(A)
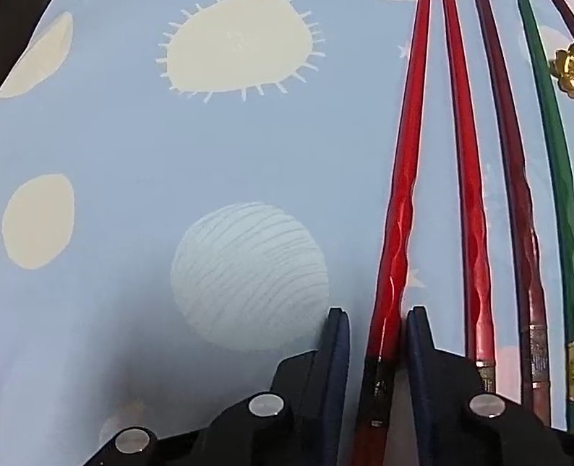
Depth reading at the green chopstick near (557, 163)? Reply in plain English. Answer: As far as I can tell, the green chopstick near (557, 163) is 13.9 centimetres from the camera.
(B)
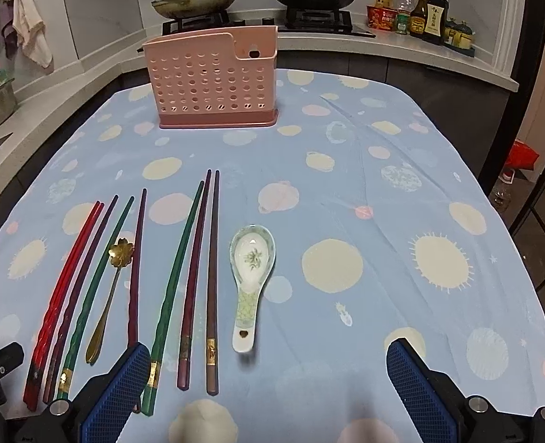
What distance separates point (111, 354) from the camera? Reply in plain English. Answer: Point (111, 354) is at a depth of 18.1 centimetres.
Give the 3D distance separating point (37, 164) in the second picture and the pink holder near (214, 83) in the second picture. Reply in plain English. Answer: Straight-line distance, point (37, 164) in the second picture to the pink holder near (214, 83) in the second picture: 39.0 centimetres.
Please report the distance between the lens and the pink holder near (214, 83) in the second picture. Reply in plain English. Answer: The z-distance from the camera to the pink holder near (214, 83) in the second picture is 36.7 centimetres.
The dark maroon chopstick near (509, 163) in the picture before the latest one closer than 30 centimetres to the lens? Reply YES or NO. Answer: YES
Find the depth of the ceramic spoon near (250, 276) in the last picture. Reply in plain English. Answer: As far as I can tell, the ceramic spoon near (250, 276) in the last picture is 22.5 centimetres from the camera.
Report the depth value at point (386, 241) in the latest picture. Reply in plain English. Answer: Seen from the camera, point (386, 241) in the latest picture lies at a depth of 25.2 centimetres.
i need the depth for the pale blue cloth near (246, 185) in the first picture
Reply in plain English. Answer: Along the camera's viewing axis, the pale blue cloth near (246, 185) in the first picture is 14.5 centimetres out.
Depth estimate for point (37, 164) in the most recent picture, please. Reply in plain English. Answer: The depth of point (37, 164) in the most recent picture is 43.2 centimetres.
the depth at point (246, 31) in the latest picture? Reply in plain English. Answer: Measured from the camera, point (246, 31) in the latest picture is 35.9 centimetres away.
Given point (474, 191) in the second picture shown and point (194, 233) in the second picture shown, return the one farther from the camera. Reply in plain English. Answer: As for point (474, 191) in the second picture shown and point (194, 233) in the second picture shown, the farther away is point (474, 191) in the second picture shown.
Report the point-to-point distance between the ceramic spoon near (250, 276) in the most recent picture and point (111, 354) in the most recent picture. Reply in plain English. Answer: The straight-line distance between the ceramic spoon near (250, 276) in the most recent picture and point (111, 354) in the most recent picture is 12.7 centimetres.
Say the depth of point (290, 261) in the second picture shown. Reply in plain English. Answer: The distance from the camera to point (290, 261) in the second picture shown is 23.9 centimetres.
